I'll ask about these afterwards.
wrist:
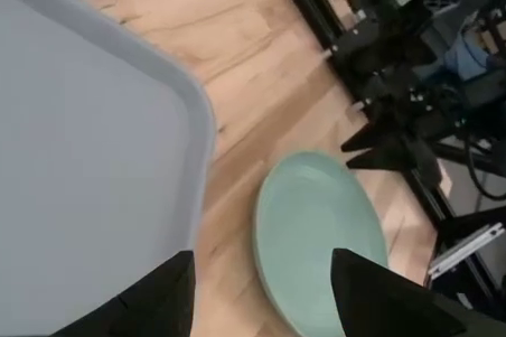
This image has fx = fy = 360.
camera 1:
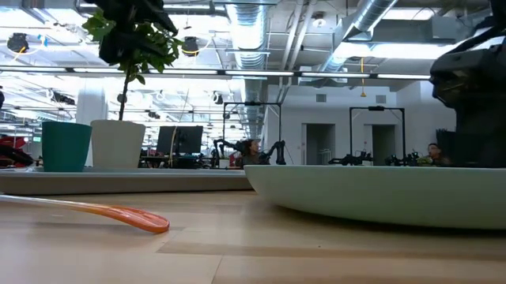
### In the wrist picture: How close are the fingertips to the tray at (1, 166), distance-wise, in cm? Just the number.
25.4

